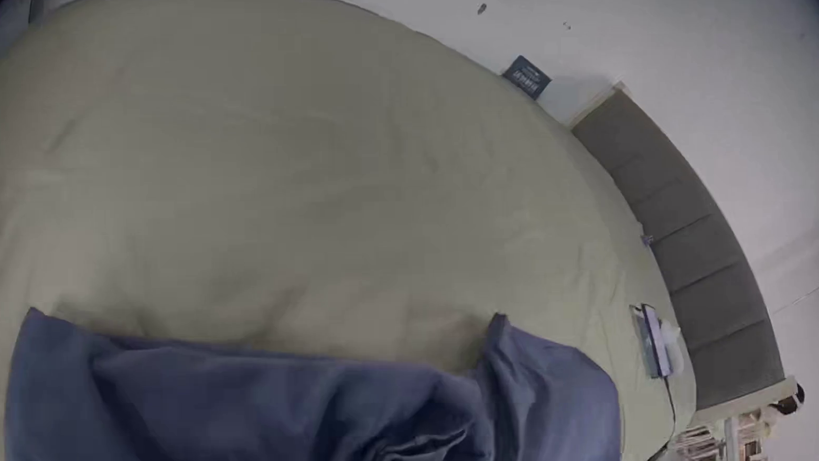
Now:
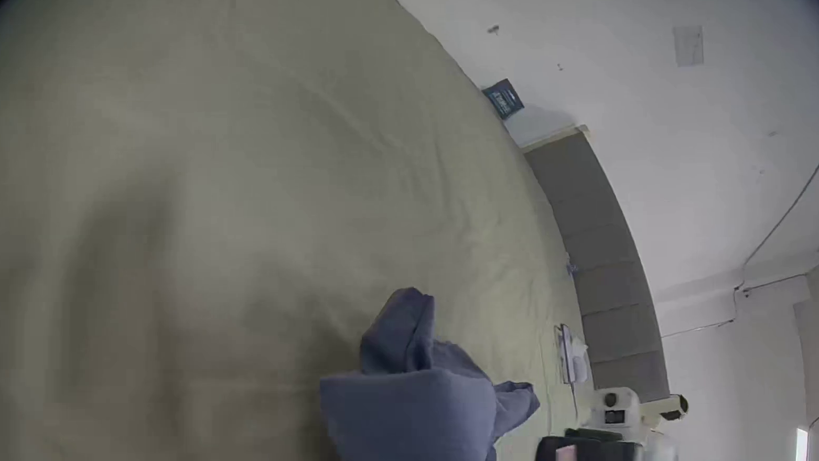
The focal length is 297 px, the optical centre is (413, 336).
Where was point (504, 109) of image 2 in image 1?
[532, 88]
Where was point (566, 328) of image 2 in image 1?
[650, 308]
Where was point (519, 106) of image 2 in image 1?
[546, 80]
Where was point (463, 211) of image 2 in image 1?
[425, 157]
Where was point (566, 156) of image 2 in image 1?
[612, 119]
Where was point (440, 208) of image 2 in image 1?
[372, 153]
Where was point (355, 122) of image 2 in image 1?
[242, 100]
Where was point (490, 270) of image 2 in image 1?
[482, 220]
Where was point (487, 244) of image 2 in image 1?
[479, 193]
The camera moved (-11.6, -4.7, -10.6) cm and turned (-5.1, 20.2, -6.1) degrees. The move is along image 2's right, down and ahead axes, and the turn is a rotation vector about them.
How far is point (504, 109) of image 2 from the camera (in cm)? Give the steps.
Same point in image 1: (532, 88)
Lens distortion: too large to triangulate
Depth ≈ 95.1 cm
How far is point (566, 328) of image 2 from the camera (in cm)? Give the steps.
Same point in image 1: (650, 308)
Lens distortion: too large to triangulate
Depth ≈ 78.1 cm
